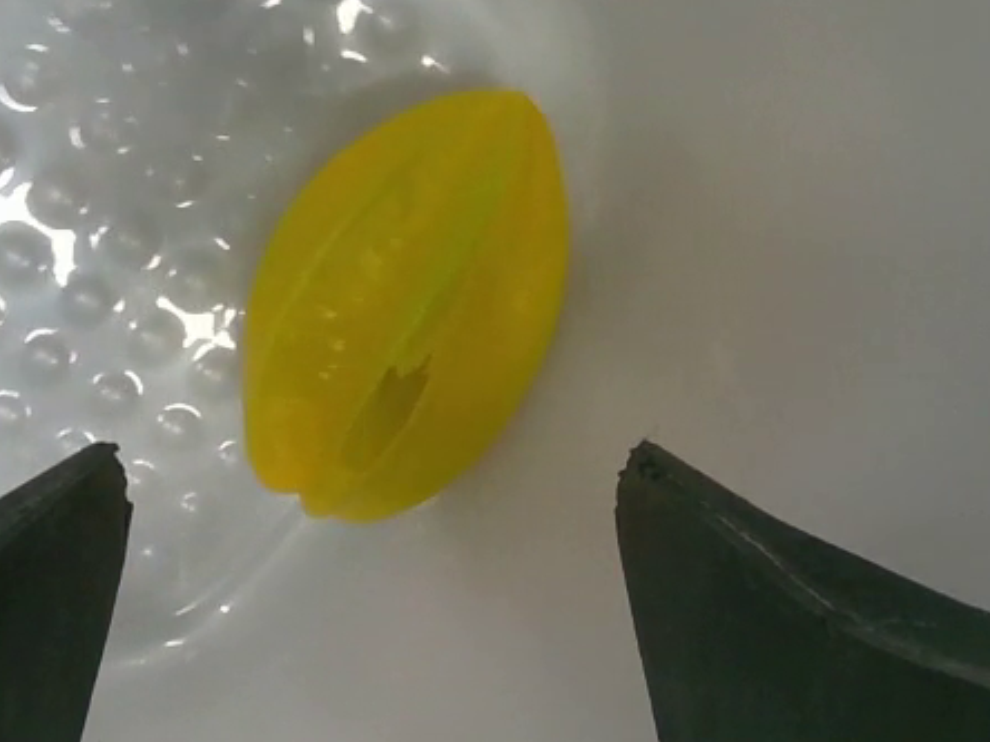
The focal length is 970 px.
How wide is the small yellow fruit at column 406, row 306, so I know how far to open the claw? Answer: Approx. 2.6 inches
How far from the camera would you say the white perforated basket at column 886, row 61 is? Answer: Approx. 5.2 inches
